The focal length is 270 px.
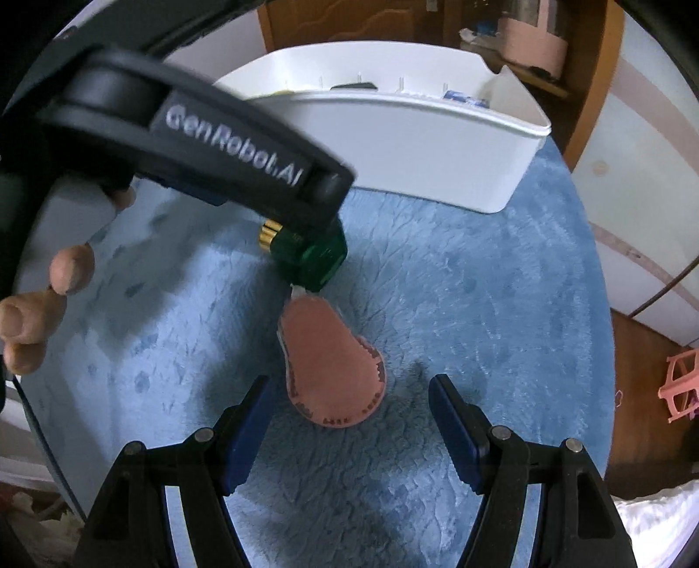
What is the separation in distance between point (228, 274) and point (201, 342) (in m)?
0.05

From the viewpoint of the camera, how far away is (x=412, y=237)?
16.8cm

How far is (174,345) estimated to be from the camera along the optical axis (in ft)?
0.48

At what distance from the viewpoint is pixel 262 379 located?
103mm

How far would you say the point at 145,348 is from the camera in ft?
0.48

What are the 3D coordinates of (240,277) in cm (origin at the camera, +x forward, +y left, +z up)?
(16.5, 7.3, 2.0)

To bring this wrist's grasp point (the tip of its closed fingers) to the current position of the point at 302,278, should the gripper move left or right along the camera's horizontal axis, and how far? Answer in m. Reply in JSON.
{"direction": "left", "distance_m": 0.028}

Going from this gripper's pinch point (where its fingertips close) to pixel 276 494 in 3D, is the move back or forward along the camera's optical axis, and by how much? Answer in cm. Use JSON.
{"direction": "back", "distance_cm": 2.1}

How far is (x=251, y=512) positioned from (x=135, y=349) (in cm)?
13.8

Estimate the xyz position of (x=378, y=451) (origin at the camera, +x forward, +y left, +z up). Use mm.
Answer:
(116, -12, -68)

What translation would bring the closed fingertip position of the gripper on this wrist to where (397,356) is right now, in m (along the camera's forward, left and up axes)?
(0.007, -0.021, 0.012)

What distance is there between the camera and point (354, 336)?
12.8 cm

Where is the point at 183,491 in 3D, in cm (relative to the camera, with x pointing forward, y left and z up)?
(4.6, 4.3, -4.7)

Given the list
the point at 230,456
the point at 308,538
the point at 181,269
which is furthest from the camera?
the point at 181,269

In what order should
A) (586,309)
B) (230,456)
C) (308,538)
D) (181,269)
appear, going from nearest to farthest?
(230,456), (308,538), (586,309), (181,269)

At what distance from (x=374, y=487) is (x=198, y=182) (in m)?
0.14

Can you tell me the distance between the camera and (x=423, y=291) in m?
0.15

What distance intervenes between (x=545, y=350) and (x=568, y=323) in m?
0.03

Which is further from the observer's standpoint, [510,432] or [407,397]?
[407,397]

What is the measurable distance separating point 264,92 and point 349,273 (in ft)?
1.01

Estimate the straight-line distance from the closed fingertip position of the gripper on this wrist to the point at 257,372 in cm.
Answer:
5.4

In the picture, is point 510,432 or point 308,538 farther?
point 308,538

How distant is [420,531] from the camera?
0.10m

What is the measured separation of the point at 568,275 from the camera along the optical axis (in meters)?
0.15

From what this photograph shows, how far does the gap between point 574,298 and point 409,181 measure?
0.14 m

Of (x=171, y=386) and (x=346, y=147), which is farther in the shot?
(x=346, y=147)

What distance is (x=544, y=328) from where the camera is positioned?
13.3 centimetres
